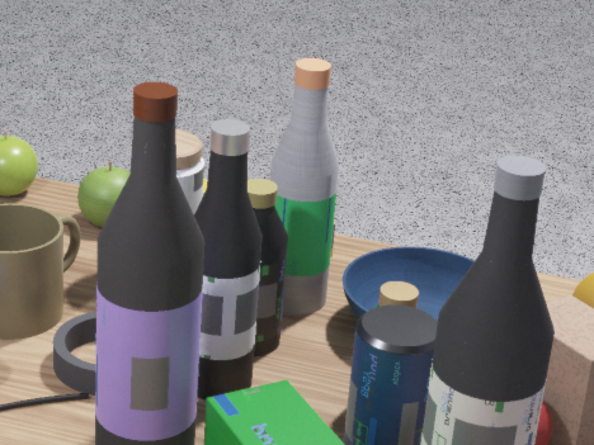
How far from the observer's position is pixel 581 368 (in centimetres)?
108.3

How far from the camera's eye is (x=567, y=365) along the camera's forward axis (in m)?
1.094

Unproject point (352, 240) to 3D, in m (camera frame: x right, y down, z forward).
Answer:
(0.055, 0.018, 1.422)

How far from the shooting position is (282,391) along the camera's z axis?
1.056m

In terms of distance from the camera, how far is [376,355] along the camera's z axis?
3.376 feet

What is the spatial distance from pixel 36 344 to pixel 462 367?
44.2cm

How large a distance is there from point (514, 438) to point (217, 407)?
8.72 inches

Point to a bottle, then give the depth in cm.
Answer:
(227, 265), 109.9 cm

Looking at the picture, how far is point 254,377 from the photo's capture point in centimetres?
119.2

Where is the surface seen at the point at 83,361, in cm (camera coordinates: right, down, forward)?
(-17.4, 11.3, 115.0)

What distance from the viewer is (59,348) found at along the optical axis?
1.165 metres

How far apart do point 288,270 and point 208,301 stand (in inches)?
6.50

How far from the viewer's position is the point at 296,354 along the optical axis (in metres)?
1.228

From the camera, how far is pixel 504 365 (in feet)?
2.976

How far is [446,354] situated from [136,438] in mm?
251
